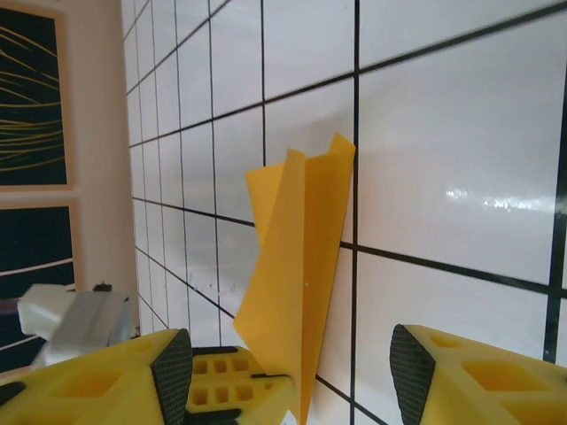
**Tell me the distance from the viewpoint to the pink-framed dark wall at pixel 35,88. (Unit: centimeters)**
63.4 cm, roughly.

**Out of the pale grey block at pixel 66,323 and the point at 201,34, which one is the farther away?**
The point at 201,34 is farther.

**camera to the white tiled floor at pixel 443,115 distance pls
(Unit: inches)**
6.2 in or so.

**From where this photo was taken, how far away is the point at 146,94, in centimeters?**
I'd say 55.8 cm.

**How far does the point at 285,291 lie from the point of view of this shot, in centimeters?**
The camera is 18.5 cm from the point at 285,291.

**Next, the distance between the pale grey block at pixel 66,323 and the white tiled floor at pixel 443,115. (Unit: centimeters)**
Looks like 18.9 cm.

